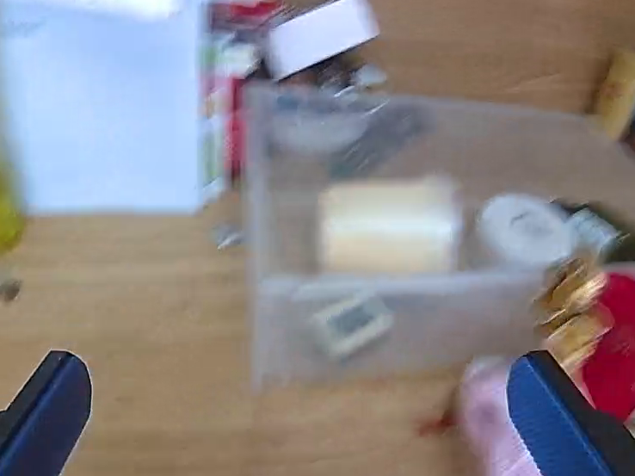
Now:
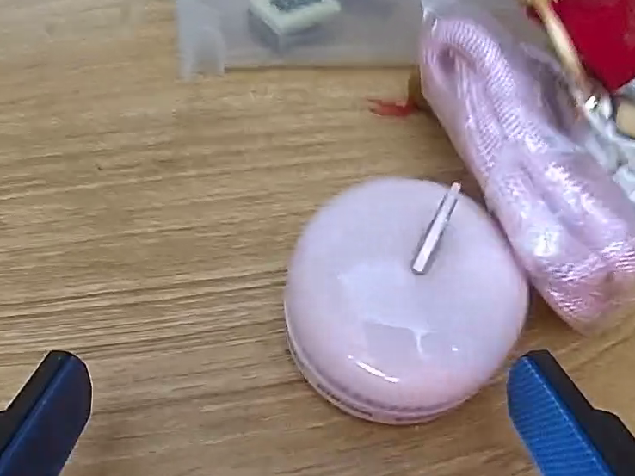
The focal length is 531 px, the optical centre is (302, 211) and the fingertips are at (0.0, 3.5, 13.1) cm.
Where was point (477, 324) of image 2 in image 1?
out of view
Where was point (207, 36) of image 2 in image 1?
[276, 363]
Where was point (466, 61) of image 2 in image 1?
[499, 420]
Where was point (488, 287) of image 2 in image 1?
out of view
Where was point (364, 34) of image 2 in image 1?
[410, 345]
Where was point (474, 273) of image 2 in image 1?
out of view
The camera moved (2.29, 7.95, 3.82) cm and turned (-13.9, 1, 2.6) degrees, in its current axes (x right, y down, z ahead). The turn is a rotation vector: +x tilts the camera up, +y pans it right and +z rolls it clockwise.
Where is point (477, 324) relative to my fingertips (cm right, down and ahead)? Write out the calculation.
Match in image 1: out of view, so can't triangulate
Estimated depth ~ 11.2 cm
Right of the camera ~ 3.9 cm
Down from the camera ~ 2.5 cm
From the fingertips = (right, down, depth) - fingertips = (3.9, 2.5, 11.2) - (0.0, 3.5, 13.1) = (3.9, -1.0, -1.9) cm
Would closing now pinch that exact spot? maybe
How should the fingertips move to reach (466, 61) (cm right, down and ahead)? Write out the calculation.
Match in image 1: (499, 420)
Lens distortion: too large to triangulate
Estimated depth ~ 15.6 cm
Right of the camera ~ 5.1 cm
Down from the camera ~ -4.7 cm
From the fingertips = (right, down, depth) - fingertips = (5.1, -4.7, 15.6) - (0.0, 3.5, 13.1) = (5.1, -8.2, 2.5) cm
Would closing now pinch that exact spot? no
